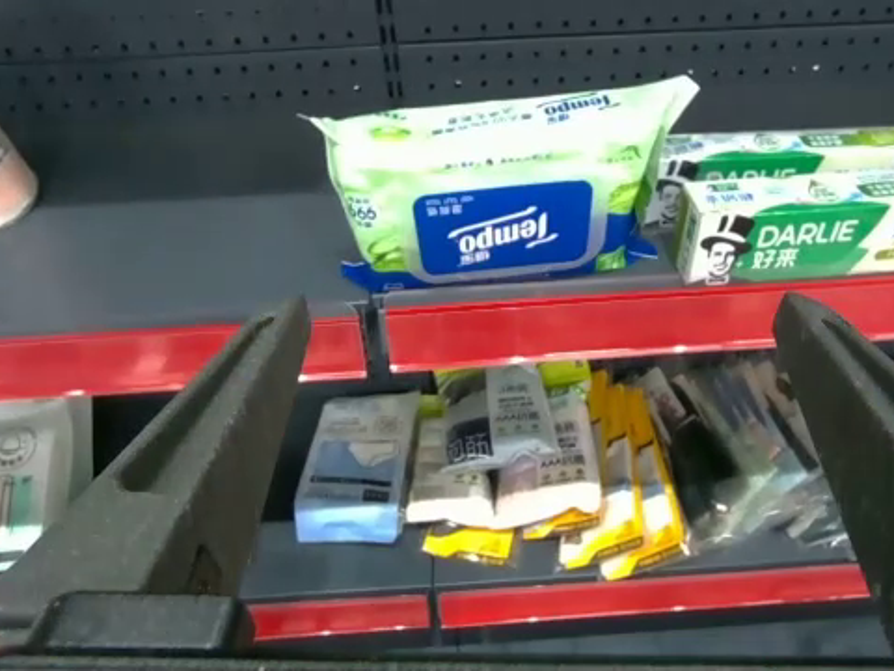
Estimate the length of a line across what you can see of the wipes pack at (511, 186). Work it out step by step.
True span ~ 10.3 cm
Edges: (502, 101), (521, 277)
Apparent span = sqrt((521 - 502)**2 + (277 - 101)**2) = 177 px
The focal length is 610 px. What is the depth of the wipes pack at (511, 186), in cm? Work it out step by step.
Depth = focal length * true span / apparent span = 610 * 10.3 / 177 = 35.5 cm
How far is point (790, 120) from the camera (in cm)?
53.2
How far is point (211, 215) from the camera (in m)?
0.448
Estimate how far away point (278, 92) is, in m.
0.557
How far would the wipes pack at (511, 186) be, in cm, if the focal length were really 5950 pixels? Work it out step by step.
Depth = focal length * true span / apparent span = 5950 * 10.3 / 177 = 346.2 cm
